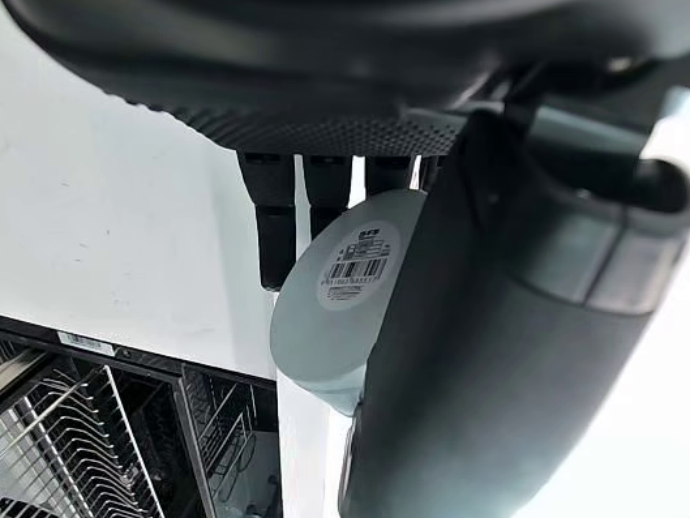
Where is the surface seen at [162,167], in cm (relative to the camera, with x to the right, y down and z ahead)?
(-10.9, -5.5, 23.7)

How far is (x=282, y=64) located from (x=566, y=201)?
3.6cm

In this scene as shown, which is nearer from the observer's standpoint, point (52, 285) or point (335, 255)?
point (335, 255)

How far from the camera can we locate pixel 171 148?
0.751 feet

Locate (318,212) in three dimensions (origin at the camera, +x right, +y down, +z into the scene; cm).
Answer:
(-1.0, -1.8, 14.6)

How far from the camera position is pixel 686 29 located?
0.04 m

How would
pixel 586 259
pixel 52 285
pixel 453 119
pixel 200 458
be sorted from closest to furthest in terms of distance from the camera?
pixel 586 259
pixel 453 119
pixel 52 285
pixel 200 458

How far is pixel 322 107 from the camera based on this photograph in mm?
55

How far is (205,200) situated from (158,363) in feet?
0.63

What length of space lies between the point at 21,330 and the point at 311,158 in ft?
1.32

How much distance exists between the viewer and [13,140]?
10.12 inches

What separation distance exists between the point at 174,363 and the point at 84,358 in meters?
0.11

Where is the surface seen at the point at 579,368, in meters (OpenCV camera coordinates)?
(0.029, 0.013, 0.047)

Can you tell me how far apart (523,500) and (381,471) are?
23mm

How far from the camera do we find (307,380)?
9.0cm

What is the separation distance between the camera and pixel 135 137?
231mm

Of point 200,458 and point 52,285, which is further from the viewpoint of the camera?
point 200,458

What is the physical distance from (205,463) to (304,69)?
49.5 centimetres

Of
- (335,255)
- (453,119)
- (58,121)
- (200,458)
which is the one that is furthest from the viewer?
(200,458)

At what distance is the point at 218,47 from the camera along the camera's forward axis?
4.6 cm

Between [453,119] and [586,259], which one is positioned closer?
[586,259]

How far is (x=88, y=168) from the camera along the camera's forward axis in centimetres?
25.3

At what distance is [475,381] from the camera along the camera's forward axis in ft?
0.16
